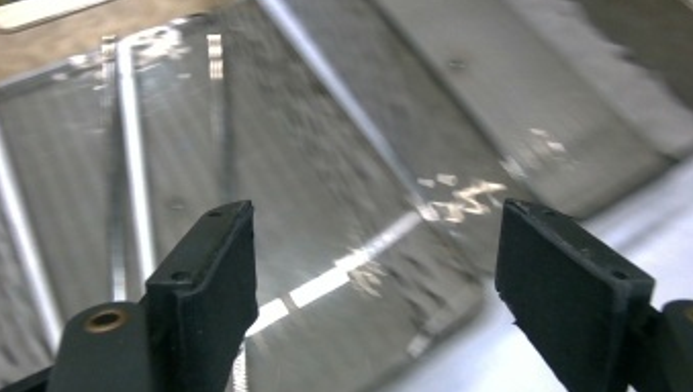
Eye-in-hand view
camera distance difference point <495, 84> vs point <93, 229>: 6.5 centimetres
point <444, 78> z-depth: 28.7 centimetres
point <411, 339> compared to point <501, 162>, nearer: point <411, 339>
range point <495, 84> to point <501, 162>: 5.9 centimetres
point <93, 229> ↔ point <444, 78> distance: 22.2 centimetres
